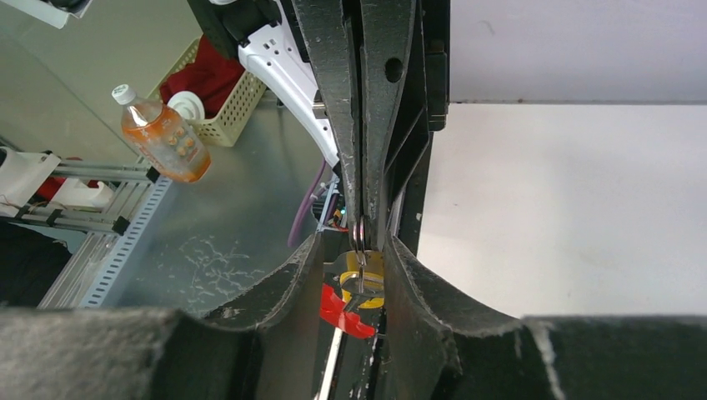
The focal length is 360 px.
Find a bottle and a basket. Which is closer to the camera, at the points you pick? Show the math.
Bottle: pixel (162, 137), depth ≈ 60.1 cm
Basket: pixel (219, 129), depth ≈ 68.8 cm
Comparison: 60.1 < 68.8
Answer: bottle
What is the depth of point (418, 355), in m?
0.07
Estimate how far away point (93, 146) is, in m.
1.65
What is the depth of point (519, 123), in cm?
63.7
